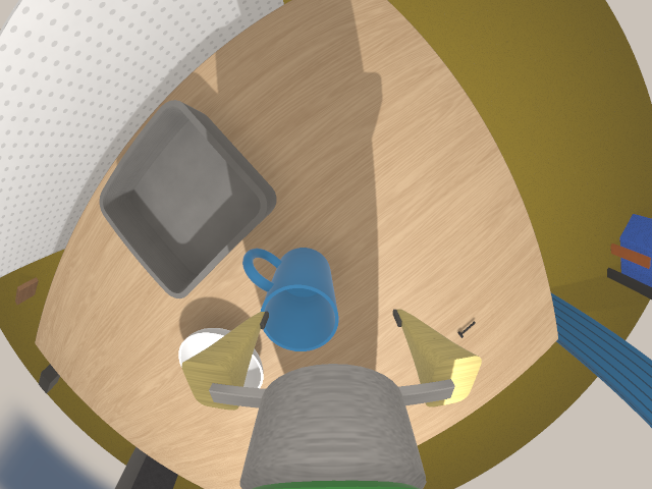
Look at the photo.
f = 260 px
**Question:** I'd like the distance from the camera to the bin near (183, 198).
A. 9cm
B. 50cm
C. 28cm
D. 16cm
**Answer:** C

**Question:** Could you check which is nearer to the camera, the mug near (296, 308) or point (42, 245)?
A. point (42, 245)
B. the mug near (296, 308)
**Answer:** B

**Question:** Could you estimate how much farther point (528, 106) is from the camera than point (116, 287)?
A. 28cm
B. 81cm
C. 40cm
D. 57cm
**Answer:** B

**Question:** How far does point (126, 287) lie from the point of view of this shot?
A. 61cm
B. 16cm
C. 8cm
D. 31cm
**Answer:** D

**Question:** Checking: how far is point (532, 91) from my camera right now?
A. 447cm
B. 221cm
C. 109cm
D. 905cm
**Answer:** C

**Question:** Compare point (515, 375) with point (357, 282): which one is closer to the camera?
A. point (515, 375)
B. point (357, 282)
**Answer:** B

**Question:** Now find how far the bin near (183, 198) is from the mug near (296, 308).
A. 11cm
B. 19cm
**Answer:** B

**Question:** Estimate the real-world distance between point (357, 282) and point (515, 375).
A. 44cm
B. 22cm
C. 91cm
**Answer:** A

